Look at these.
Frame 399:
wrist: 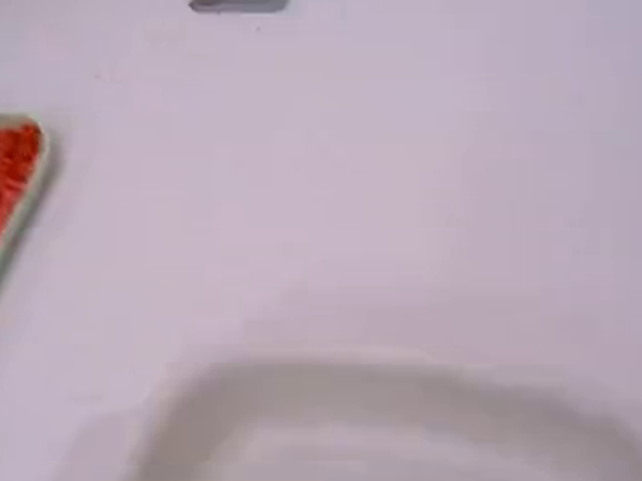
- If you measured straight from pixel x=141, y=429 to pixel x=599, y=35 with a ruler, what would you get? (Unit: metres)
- ~0.310 m
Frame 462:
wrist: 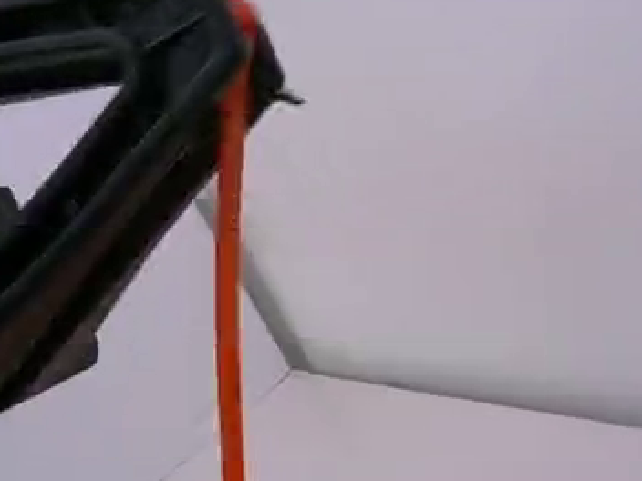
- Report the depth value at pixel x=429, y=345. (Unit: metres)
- ~0.734 m
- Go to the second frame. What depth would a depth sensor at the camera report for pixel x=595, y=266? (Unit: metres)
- ~0.531 m
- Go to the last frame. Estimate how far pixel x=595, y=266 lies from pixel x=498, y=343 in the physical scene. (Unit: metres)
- ~0.148 m
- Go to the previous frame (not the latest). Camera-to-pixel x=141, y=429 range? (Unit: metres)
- ~0.256 m
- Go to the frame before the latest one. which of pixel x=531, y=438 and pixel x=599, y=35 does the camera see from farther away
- Pixel x=599, y=35
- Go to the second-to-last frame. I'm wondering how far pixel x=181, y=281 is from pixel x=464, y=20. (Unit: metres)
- ~0.219 m
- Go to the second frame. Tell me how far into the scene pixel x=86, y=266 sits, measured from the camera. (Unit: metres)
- ~0.096 m
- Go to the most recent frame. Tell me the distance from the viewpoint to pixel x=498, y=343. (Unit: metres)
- ~0.653 m
